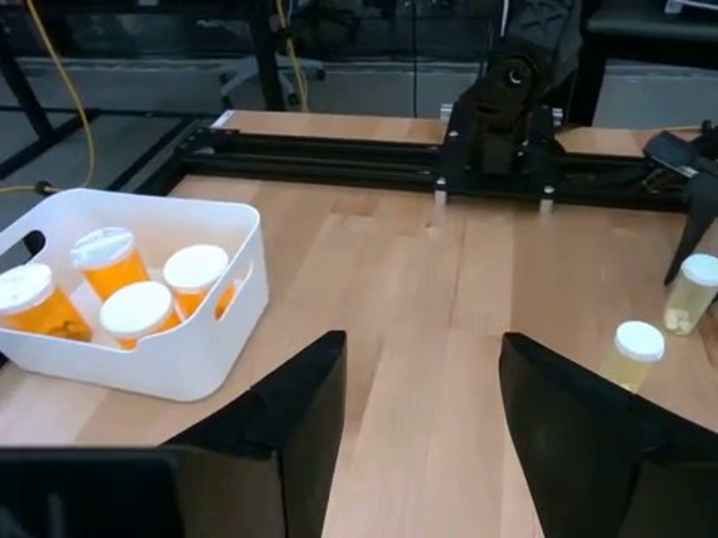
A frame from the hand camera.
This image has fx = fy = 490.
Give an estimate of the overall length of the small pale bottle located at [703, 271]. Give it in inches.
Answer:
around 2.5 inches
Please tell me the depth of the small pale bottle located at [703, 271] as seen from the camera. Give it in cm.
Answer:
Estimated at 32.8 centimetres.
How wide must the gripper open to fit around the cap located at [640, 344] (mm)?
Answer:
28 millimetres, roughly.
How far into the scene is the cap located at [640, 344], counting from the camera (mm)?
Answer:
It's roughly 284 millimetres from the lens.
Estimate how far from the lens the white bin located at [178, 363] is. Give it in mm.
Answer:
Close to 309 millimetres.
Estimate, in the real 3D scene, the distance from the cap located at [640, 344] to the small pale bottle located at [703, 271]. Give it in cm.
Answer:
About 9.1 centimetres apart.
